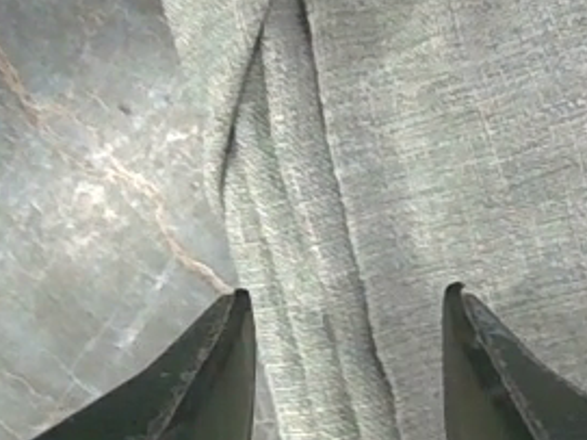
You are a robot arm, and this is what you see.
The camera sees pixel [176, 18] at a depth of 195 mm.
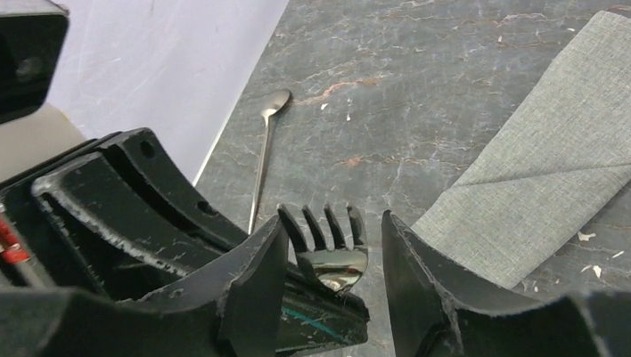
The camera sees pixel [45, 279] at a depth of 119 mm.
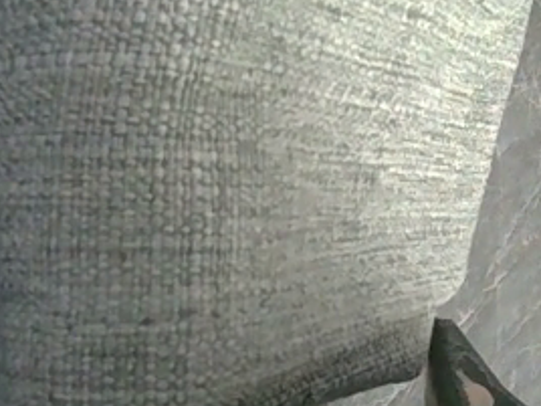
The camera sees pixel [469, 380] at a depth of 109 mm.
